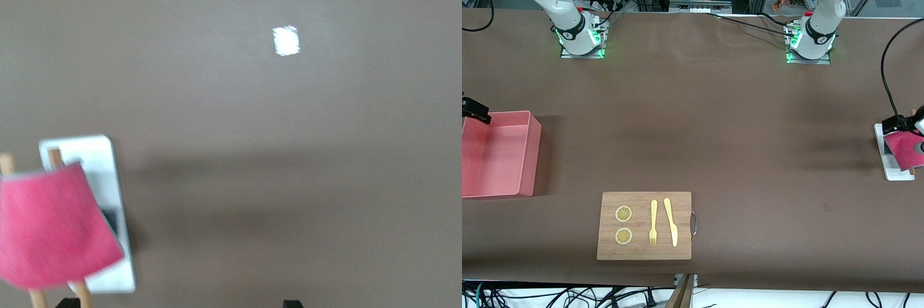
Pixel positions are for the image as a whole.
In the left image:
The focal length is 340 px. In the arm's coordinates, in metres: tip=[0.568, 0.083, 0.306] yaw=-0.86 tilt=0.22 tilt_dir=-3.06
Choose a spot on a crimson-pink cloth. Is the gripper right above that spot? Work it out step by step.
Crimson-pink cloth: at (44, 227)
Going straight down, the gripper lands at: (227, 161)
Offset right in the image ≈ -0.191 m
Offset up in the image ≈ -0.044 m
Image right, in the arm's axes = (cos(yaw), sin(yaw)) = (cos(-0.86), sin(-0.86)) = (0.652, -0.758)
Image up, in the arm's axes = (-sin(yaw), cos(yaw)) = (0.758, 0.652)
Move = offset right · image right + offset up · image up = -0.191 · (0.652, -0.758) + (-0.044) · (0.758, 0.652) = (-0.158, 0.116) m
Goal = tip + move = (0.568, 0.083) + (-0.158, 0.116) = (0.410, 0.199) m
Distance to move = √((-0.158)² + 0.116²) = 0.196 m
Lined up (within 0.02 m)? 0.196 ≥ 0.02, so no
